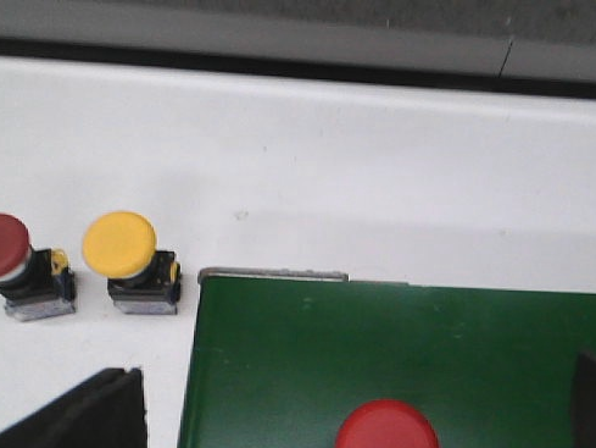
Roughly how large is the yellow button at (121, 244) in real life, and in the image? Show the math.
Real size ~ 3.6 cm
Opposite edges: (83, 244), (155, 244)
Apparent size = 155 - 83 = 72 px
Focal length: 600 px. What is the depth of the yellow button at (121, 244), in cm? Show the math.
Depth = focal length * real size / apparent size = 600 * 3.6 / 72 = 30.0 cm
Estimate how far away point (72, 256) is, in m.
0.390
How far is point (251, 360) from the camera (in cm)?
30.0
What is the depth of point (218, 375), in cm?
29.7
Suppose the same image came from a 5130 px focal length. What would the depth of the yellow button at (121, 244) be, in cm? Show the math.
Depth = focal length * real size / apparent size = 5130 * 3.6 / 72 = 256.5 cm
